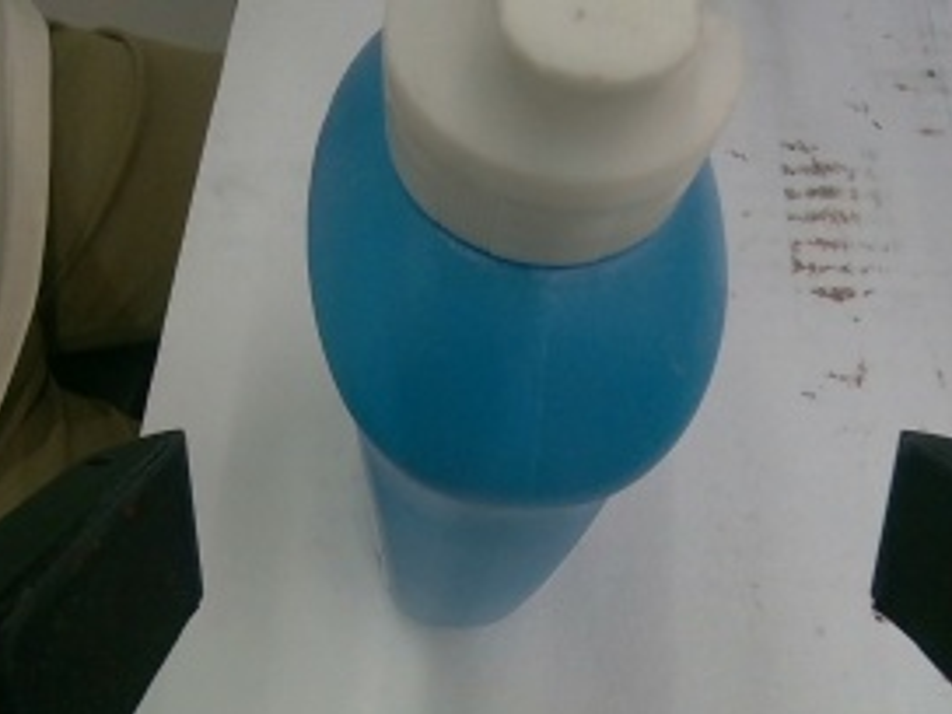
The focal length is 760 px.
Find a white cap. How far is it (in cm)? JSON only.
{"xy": [561, 96], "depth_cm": 5.6}
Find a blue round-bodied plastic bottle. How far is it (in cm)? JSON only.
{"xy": [519, 369], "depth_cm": 8.1}
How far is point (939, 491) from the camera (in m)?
0.09
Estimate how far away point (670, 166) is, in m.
0.06
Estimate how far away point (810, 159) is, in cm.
30.4
